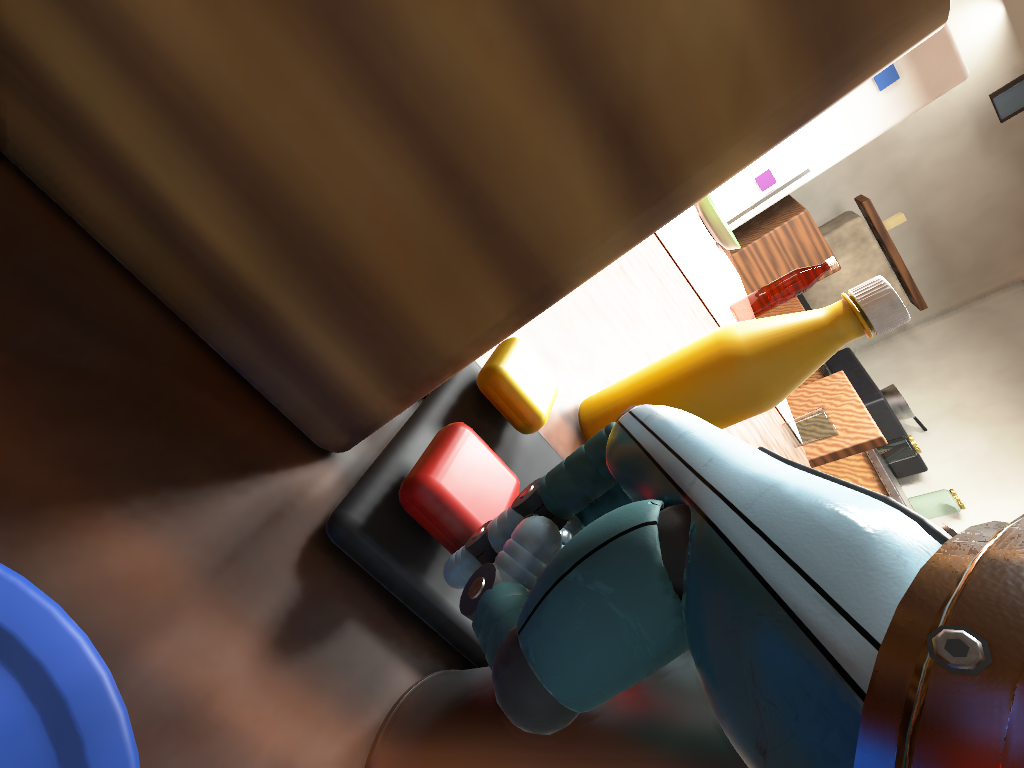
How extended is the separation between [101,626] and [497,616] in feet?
0.334

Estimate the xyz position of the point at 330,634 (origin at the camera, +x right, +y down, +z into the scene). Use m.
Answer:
(-0.061, 0.084, 0.149)

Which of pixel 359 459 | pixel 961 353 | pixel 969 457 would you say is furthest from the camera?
pixel 961 353

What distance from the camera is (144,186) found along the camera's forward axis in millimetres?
130

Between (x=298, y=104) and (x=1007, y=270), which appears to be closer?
(x=298, y=104)

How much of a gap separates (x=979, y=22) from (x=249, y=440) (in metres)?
4.939

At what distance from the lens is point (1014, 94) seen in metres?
2.961

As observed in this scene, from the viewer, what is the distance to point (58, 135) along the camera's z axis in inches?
5.10

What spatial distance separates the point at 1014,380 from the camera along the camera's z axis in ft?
10.008

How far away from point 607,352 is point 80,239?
38.6 cm

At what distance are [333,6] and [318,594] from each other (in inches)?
6.47

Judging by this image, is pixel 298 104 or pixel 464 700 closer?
pixel 298 104

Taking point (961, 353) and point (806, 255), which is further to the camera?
point (961, 353)

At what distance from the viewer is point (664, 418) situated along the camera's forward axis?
103 millimetres

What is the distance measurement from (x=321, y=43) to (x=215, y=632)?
0.155 meters

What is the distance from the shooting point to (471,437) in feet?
0.582

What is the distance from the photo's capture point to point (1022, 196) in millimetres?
3363

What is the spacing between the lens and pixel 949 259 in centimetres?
369.5

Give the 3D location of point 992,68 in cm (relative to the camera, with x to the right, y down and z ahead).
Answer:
(332.7, -218.5, 306.6)

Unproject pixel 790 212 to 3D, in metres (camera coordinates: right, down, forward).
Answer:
(1.818, -1.120, 2.891)

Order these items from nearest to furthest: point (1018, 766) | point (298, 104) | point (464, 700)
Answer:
point (1018, 766) < point (298, 104) < point (464, 700)

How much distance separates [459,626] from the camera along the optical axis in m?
0.170

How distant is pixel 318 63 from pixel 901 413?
4.030 m
